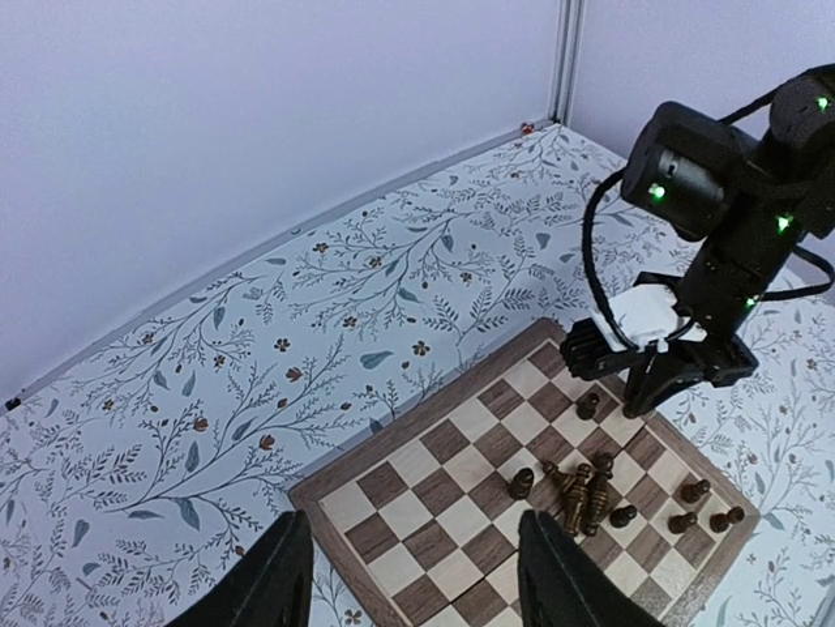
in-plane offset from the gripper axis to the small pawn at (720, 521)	9.6 inches to the right and 7.1 inches down
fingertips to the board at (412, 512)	9.3 inches
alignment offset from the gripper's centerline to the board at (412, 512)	0.1 inches to the left and 7.2 inches down
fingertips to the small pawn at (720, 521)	12.6 inches
